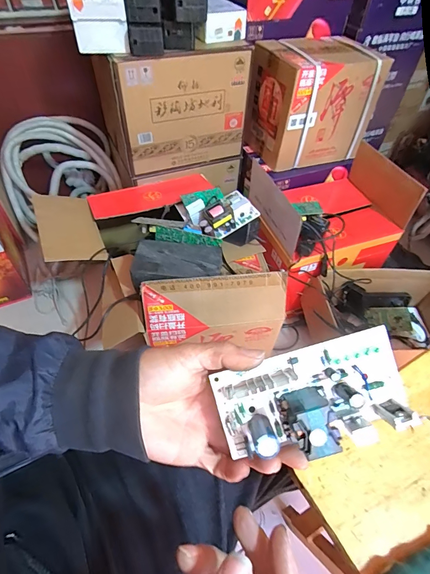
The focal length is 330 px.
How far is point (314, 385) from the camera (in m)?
0.22
